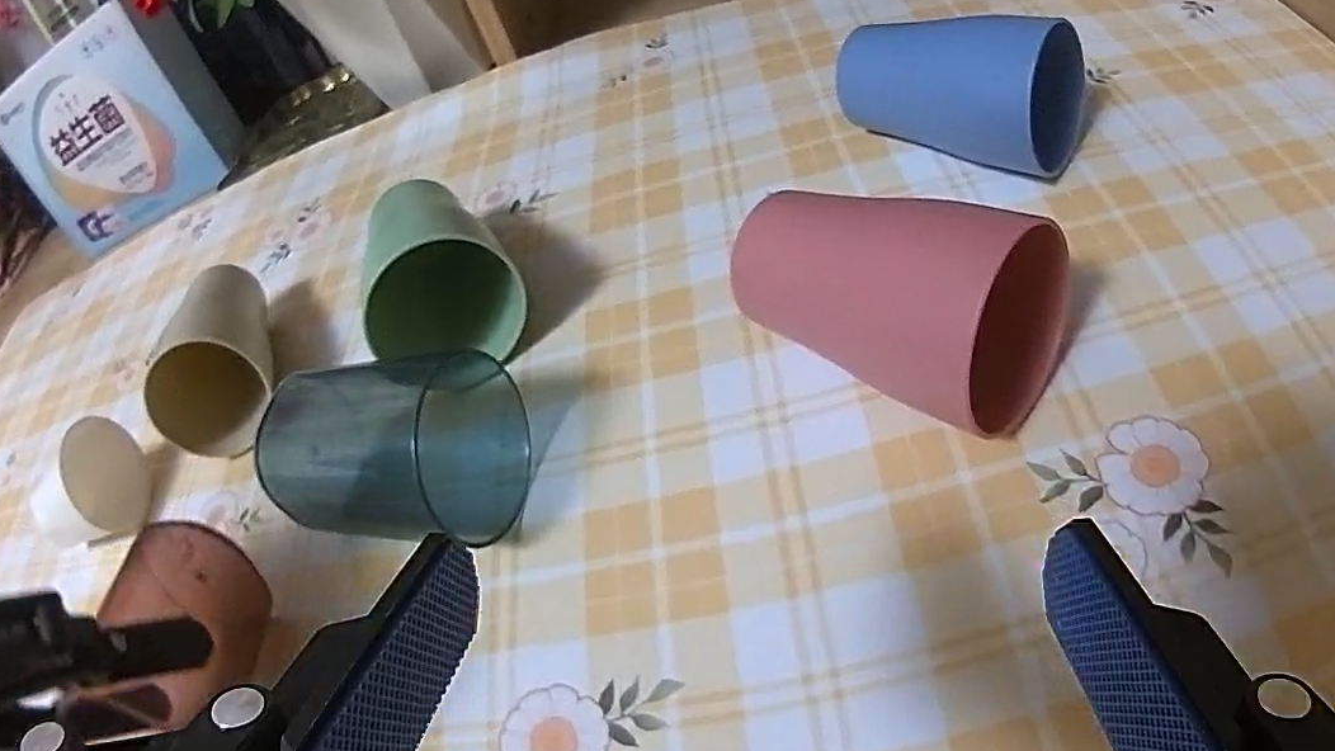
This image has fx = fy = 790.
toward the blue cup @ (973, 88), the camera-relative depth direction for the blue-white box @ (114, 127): closer
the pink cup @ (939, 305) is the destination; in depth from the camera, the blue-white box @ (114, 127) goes closer
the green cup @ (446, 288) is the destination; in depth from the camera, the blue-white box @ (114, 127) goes closer
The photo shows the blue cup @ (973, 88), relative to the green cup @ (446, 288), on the right.
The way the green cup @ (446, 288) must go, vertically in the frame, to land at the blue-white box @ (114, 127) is up.
